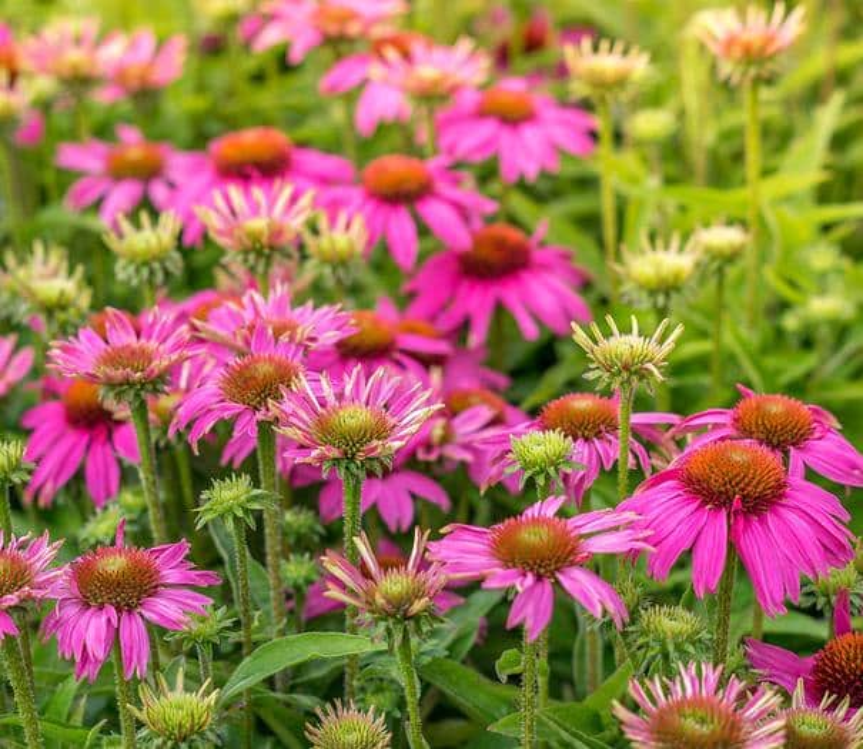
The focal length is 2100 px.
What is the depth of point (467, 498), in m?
0.979
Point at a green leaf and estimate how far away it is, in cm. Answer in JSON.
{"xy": [293, 656], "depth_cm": 73.6}
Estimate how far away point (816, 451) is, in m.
0.790
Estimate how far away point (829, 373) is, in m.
1.090
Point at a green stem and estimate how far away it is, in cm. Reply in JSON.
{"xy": [752, 199], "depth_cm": 105.4}
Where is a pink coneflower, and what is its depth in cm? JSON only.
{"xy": [746, 514], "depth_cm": 73.5}
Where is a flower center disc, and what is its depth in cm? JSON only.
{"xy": [735, 475], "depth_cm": 73.3}
